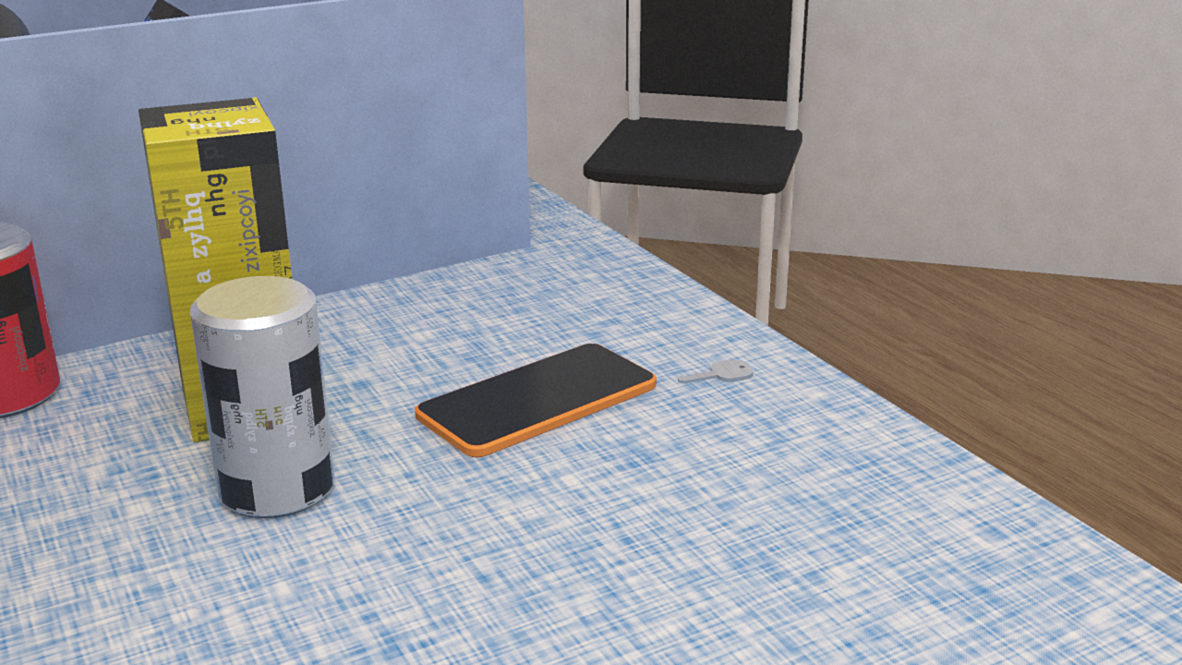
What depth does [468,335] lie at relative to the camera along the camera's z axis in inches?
36.98

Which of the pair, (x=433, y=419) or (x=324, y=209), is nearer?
(x=433, y=419)

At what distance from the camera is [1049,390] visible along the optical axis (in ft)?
9.39

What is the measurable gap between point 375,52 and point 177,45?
0.472 ft

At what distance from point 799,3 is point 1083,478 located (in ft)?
3.95

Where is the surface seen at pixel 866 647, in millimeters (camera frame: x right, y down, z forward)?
(132, 151, 624)

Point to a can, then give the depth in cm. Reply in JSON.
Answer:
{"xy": [264, 394], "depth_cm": 69.1}

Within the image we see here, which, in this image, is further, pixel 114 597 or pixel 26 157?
pixel 26 157

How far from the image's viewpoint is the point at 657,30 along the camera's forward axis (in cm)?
305.6

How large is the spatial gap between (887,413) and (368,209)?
42.4cm

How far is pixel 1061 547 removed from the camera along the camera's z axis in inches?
27.46

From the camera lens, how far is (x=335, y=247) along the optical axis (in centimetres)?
99.8

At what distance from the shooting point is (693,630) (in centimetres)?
63.6

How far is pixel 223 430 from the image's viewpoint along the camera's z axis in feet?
2.31

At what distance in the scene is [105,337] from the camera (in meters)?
0.93

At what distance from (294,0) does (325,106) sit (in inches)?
16.14

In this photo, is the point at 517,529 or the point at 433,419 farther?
the point at 433,419

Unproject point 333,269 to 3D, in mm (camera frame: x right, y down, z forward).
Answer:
(-198, -49, 1004)
